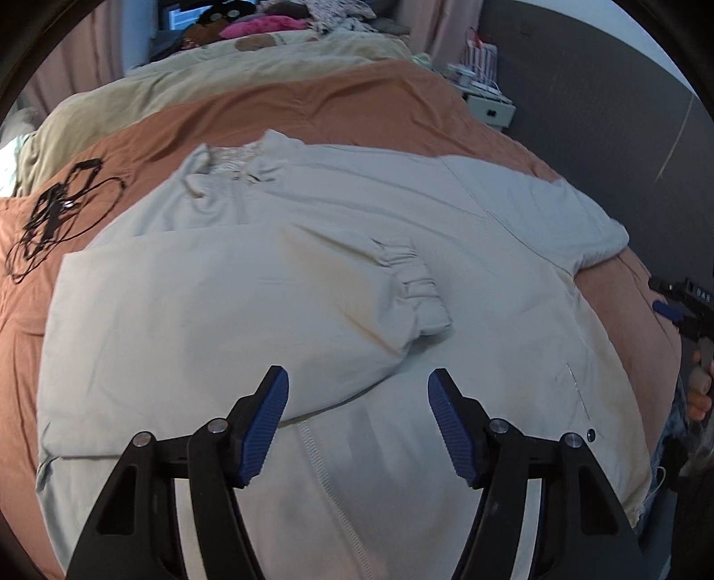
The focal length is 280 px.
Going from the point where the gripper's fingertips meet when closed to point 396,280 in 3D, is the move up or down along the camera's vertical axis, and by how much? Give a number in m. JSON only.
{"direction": "up", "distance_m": 0.055}

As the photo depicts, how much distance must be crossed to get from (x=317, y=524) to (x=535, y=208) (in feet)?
1.630

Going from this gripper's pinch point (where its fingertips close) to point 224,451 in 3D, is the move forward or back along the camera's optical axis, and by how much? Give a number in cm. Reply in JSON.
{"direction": "back", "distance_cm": 6.6}

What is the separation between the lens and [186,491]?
0.140m

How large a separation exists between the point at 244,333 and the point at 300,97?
0.544 m

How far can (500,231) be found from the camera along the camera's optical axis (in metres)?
0.316

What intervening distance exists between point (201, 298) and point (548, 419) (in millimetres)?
339

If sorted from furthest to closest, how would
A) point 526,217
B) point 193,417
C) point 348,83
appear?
point 348,83, point 526,217, point 193,417

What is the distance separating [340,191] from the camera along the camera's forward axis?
0.336 meters

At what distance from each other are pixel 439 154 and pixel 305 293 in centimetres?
38.8

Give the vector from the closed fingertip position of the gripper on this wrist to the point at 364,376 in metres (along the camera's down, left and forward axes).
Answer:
(0.021, -0.008, 0.075)

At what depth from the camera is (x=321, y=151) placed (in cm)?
38.7

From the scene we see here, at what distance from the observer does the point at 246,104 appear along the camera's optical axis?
1.438 ft

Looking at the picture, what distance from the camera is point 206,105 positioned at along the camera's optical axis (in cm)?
40.4

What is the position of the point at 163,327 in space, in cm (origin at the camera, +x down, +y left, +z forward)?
(2.3, 18.0, 21.4)

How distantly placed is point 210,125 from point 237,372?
525 mm

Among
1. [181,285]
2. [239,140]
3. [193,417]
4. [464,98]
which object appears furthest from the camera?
[464,98]

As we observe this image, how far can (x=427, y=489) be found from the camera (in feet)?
0.505

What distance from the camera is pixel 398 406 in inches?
7.57

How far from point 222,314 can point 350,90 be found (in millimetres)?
576

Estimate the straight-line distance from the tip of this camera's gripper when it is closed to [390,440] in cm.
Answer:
8.3

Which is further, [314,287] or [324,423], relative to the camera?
[314,287]

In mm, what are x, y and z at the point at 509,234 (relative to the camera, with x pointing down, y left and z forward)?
(-91, -205, 314)

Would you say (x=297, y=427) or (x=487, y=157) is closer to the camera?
(x=297, y=427)

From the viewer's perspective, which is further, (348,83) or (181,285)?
(348,83)

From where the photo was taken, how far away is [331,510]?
14.8 centimetres

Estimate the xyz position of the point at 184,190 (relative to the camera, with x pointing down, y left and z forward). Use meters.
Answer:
(-0.165, 0.248, 0.321)
